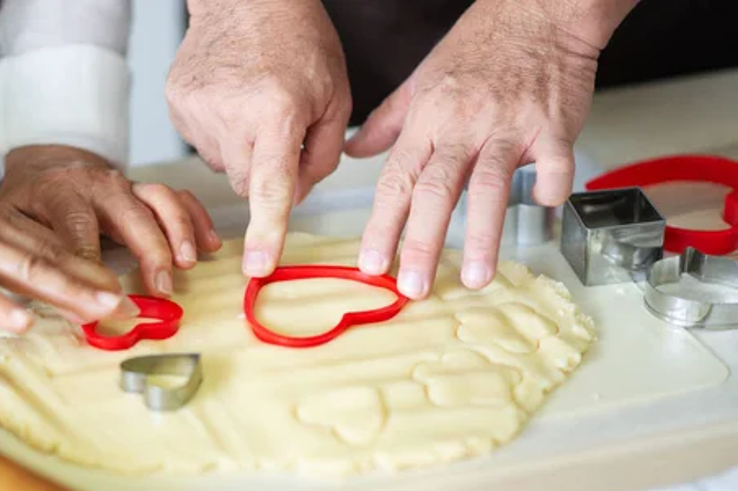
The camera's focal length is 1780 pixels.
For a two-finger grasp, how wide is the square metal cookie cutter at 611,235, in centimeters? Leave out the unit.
4.5
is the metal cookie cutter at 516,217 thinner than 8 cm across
Yep.
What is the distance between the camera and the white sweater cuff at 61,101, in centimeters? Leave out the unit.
97.0
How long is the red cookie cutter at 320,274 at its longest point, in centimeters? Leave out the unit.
7.4
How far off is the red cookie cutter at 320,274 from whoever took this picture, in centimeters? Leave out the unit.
85.6
